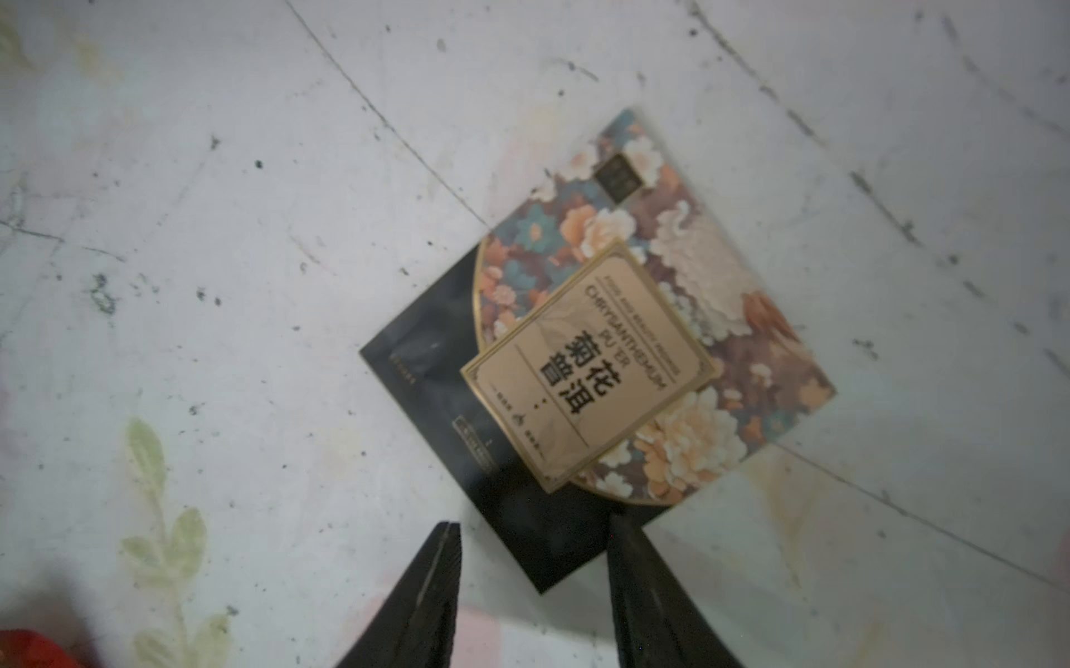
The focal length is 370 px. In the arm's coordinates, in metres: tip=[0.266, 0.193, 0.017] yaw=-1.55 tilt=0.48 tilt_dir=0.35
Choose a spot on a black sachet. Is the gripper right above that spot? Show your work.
Black sachet: pixel (597, 357)
Spot straight below the gripper: (535, 528)
Error right in the picture ≈ 0.016 m
Error up in the picture ≈ 0.044 m
Picture right, in the arm's axes = (cos(yaw), sin(yaw)) = (cos(-1.55), sin(-1.55)) = (0.021, -1.000)
Picture up, in the arm's axes = (-sin(yaw), cos(yaw)) = (1.000, 0.021)
Move = error right × picture right + error up × picture up = 0.016 × (0.021, -1.000) + 0.044 × (1.000, 0.021) = (0.044, -0.015) m
New position = tip + move = (0.266, 0.193) + (0.044, -0.015) = (0.310, 0.178) m
Distance to move = √(0.044² + (-0.015)²) = 0.046 m
Lined up (within 0.02 m)? 0.046 ≥ 0.02, so no
